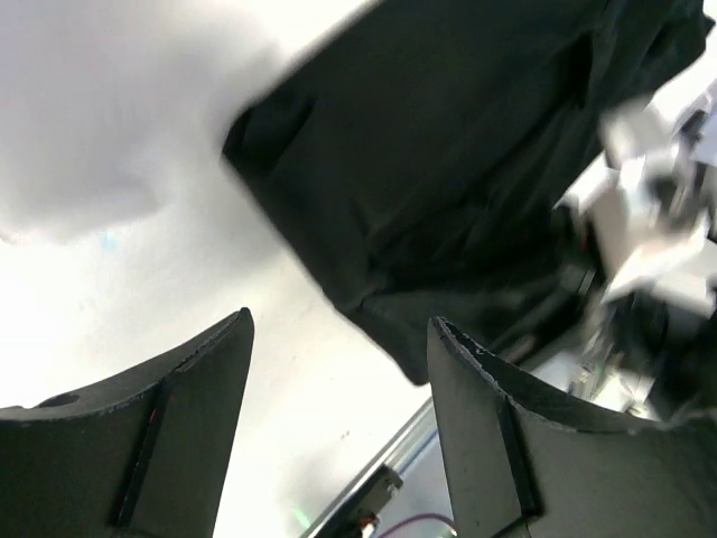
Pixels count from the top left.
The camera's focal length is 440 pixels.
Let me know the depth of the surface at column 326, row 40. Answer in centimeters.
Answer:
18.2 centimeters
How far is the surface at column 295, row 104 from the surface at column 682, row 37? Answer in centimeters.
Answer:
39.3 centimeters
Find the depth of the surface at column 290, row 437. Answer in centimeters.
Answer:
32.2 centimeters
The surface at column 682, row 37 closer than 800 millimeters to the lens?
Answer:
Yes
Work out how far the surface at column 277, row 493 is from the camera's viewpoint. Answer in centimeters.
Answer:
35.1 centimeters
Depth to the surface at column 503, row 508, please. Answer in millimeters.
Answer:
73 millimeters
